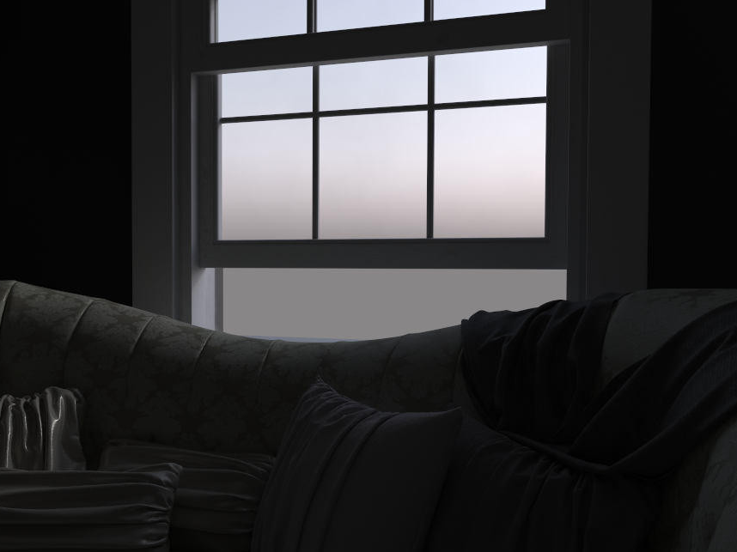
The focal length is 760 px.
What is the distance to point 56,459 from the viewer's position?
2048 millimetres

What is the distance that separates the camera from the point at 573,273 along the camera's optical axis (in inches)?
93.7

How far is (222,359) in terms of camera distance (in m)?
2.23

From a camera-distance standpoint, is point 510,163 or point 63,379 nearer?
point 63,379

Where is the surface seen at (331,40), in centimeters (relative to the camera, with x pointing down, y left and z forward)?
(-81, 13, 265)

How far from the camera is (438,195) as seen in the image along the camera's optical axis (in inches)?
103

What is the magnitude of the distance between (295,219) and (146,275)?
2.00 feet

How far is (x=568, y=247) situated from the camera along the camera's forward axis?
2.39 metres

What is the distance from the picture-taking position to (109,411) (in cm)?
223

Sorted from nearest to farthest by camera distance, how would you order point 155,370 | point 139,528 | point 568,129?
point 139,528 → point 155,370 → point 568,129

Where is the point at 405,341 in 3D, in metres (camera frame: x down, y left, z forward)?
(0.18, -0.10, 2.10)

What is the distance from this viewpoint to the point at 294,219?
279cm

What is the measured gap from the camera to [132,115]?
289 cm

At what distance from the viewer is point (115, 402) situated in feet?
7.33

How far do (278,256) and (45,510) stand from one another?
1.27 m

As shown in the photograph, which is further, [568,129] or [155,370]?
[568,129]

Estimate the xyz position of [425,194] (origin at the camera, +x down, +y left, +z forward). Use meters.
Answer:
(-0.28, -0.20, 2.62)

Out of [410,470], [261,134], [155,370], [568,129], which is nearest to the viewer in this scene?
[410,470]

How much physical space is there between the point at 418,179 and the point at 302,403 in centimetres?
102

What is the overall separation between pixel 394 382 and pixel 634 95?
114 cm

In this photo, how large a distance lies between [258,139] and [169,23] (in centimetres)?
53

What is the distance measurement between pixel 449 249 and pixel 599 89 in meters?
0.69
